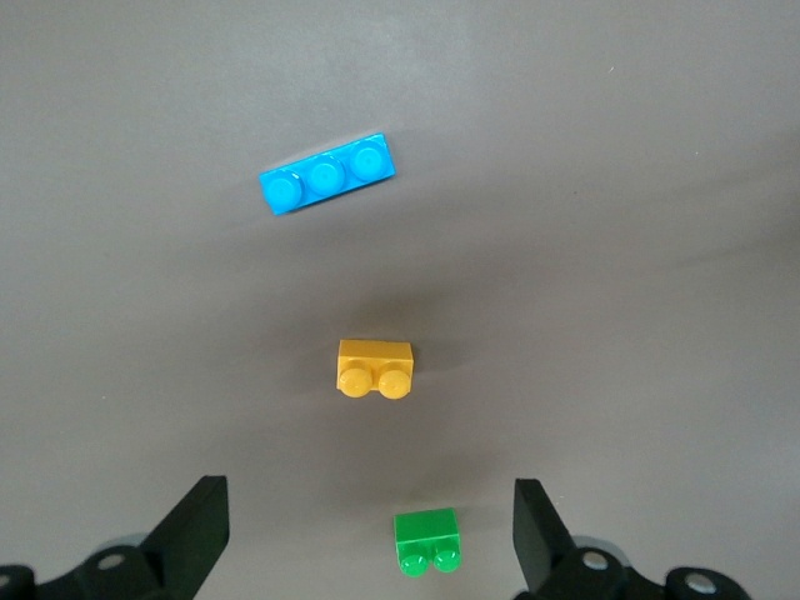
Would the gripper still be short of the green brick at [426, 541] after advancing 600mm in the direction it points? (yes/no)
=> No
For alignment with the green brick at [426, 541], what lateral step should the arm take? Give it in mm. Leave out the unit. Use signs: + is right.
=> 32
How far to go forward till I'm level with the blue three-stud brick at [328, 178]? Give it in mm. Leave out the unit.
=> 183
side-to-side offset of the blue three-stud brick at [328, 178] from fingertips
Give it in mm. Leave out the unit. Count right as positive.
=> -42
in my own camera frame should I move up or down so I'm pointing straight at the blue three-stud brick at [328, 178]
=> up
